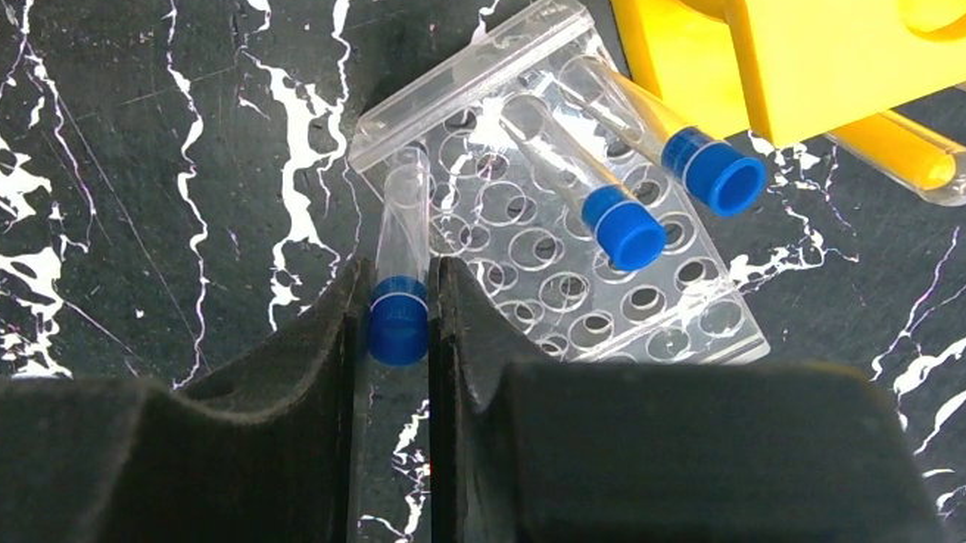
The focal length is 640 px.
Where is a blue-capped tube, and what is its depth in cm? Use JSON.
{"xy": [398, 299], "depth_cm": 12.2}
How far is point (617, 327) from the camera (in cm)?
22.9
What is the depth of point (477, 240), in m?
0.20
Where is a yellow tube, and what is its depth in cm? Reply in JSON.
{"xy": [935, 167], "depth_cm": 12.8}
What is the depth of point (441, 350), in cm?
10.6
